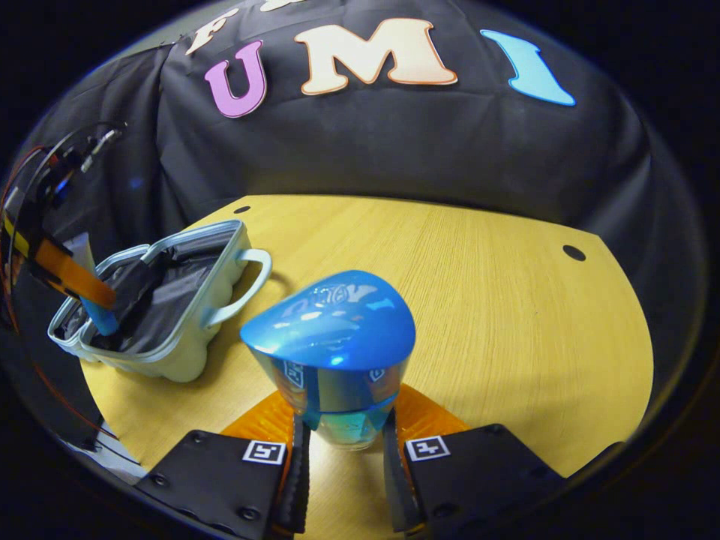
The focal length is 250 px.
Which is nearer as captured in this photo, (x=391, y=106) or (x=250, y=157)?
(x=391, y=106)

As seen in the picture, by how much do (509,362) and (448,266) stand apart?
0.633ft

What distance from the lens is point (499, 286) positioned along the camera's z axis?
1.015ft

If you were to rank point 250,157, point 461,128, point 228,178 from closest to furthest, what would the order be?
1. point 461,128
2. point 250,157
3. point 228,178

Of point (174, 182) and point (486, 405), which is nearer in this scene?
point (486, 405)

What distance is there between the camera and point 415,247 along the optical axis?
409 mm

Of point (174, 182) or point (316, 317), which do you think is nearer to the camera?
point (316, 317)

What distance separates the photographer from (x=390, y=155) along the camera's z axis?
52.9 cm

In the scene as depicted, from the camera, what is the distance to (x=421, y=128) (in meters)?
0.455

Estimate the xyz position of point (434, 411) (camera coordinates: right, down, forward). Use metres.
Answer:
(0.037, 0.075, 0.092)

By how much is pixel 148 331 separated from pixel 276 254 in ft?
0.913

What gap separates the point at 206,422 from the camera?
0.164 metres

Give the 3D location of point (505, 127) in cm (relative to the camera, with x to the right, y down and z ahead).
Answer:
(33.6, -36.8, 37.9)

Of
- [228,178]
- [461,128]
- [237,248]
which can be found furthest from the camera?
[228,178]

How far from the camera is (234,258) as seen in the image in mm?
331

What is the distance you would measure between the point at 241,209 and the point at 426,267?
2.027 ft

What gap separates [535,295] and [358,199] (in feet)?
1.644

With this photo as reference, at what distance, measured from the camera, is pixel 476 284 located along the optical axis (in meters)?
0.318

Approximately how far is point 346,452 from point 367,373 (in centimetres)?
16.8

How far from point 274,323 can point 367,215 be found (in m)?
0.500

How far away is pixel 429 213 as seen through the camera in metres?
0.529

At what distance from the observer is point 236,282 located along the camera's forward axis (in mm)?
350

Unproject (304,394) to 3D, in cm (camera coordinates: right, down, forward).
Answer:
(-1.7, 4.5, 6.6)
